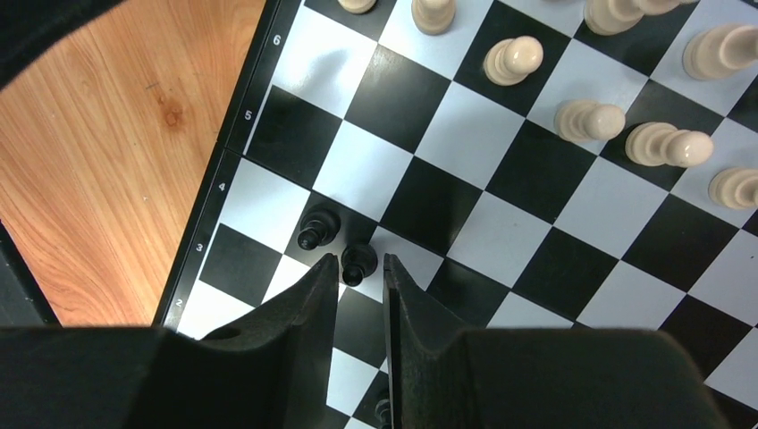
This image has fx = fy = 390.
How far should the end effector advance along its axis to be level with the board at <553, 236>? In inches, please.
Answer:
Around 0.5 in forward.
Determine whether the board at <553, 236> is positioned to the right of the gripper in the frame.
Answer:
Yes.
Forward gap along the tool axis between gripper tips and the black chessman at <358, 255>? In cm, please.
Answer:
0.6 cm more.
